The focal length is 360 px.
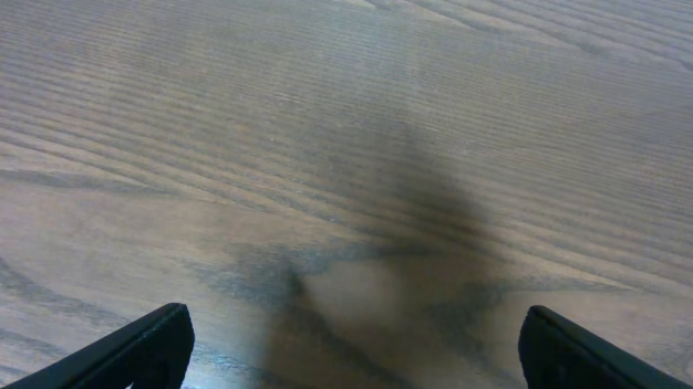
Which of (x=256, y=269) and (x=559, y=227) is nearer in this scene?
(x=256, y=269)

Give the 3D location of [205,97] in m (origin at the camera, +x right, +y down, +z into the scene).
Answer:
(-0.088, -0.060, 0.225)

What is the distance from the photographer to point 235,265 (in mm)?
183

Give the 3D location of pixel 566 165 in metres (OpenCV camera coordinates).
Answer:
(0.138, -0.018, 0.222)

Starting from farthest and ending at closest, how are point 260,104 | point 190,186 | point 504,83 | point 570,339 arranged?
point 504,83, point 260,104, point 190,186, point 570,339

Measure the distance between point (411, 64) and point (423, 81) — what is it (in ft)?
0.053

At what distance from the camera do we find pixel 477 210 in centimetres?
20.4

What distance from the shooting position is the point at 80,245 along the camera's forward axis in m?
0.182

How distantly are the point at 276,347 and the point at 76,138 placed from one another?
16.5 centimetres

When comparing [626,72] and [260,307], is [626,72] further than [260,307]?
Yes

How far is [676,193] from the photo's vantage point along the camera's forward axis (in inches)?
8.57

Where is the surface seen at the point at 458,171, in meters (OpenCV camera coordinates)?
(0.068, -0.014, 0.215)

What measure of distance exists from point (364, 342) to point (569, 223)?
136mm

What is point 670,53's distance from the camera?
27.2cm

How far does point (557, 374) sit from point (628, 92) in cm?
26.0

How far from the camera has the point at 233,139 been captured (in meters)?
0.214

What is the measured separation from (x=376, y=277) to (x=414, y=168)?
70 millimetres

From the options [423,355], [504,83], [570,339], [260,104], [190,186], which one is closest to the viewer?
[570,339]

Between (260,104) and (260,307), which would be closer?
(260,307)

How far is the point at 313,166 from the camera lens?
0.210m

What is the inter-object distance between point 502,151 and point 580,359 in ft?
0.568

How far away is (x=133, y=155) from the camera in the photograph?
0.205 metres

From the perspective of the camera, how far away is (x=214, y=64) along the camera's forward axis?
0.778 ft
